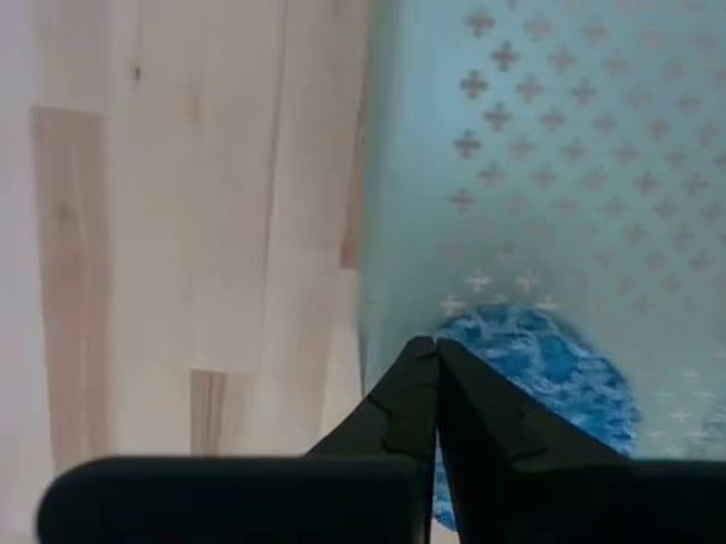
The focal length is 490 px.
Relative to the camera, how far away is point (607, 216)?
0.468ft

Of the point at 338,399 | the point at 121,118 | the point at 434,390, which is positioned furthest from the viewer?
the point at 338,399

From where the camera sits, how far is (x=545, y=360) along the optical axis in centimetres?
12.5

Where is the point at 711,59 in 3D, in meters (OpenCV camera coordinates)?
(0.097, -0.059, 0.130)

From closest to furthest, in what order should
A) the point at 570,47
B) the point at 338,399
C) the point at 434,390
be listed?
the point at 434,390 → the point at 570,47 → the point at 338,399

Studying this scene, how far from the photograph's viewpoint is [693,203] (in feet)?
0.465

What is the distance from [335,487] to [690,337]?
16.3 cm

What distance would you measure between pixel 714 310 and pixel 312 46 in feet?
0.747

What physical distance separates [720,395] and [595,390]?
0.252 ft

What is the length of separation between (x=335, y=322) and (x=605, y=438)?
0.209m

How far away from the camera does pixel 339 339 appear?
31.6 centimetres

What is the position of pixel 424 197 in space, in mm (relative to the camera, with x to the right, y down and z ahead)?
(18, -21, 139)

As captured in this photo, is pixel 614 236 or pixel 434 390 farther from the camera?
pixel 614 236

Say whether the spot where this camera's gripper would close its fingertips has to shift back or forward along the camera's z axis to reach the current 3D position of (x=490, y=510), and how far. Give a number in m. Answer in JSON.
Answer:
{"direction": "back", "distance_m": 0.044}

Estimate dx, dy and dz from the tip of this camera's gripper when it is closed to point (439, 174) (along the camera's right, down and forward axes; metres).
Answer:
(0.005, -0.047, 0.029)

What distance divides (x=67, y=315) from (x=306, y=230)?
0.158 meters

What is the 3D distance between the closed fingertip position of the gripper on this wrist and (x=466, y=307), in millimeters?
44

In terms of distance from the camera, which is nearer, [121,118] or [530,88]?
[530,88]

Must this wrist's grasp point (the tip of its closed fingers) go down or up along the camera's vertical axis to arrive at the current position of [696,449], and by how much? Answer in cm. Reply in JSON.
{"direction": "down", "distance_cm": 4.5}

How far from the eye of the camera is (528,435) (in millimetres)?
61

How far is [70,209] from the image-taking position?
291 millimetres

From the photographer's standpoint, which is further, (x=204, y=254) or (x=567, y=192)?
(x=204, y=254)

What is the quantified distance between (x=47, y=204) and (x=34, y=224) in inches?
0.59

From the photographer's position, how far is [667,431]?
6.48 inches

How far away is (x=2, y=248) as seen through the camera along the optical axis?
29.6cm

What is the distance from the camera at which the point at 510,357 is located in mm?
126

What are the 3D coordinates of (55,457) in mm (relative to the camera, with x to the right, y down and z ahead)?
(-206, 125, 335)
